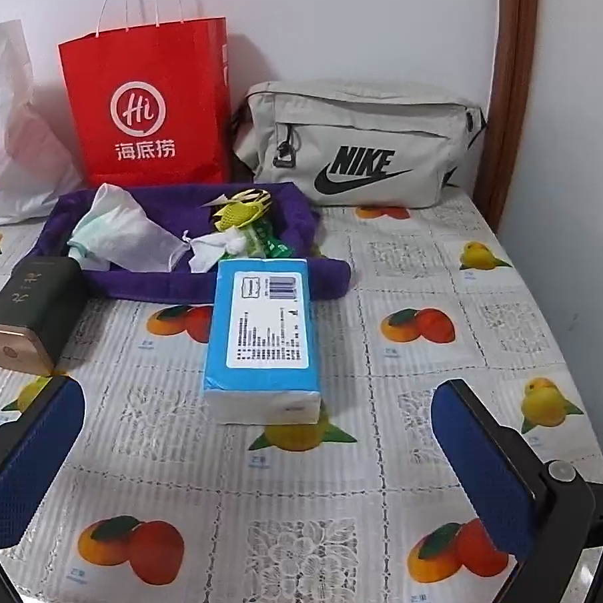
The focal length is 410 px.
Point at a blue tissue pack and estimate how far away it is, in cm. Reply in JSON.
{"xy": [263, 375], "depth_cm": 30.3}
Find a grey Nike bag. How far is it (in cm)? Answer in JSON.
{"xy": [351, 144], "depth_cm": 55.0}
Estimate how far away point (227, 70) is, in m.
0.592
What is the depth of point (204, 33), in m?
0.481
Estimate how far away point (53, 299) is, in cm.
37.7
